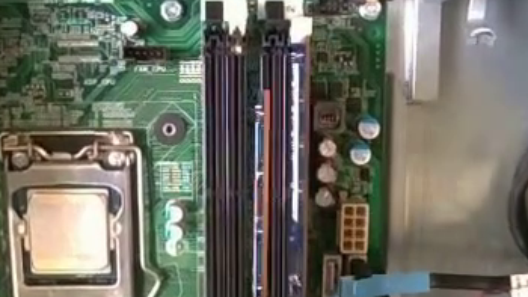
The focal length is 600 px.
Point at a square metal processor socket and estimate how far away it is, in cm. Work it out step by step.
Position in the image: (67, 243)
Endpoints: (67, 190), (67, 275)
Span in pixels = 275 - 190 = 85 px
True span ≈ 3.2 cm
Depth = focal length × true span / span in pixels = 600 × 3.2 / 85 = 22.6 cm
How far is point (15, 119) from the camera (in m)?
0.221
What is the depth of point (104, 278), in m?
0.226
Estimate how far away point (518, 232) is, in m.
0.238
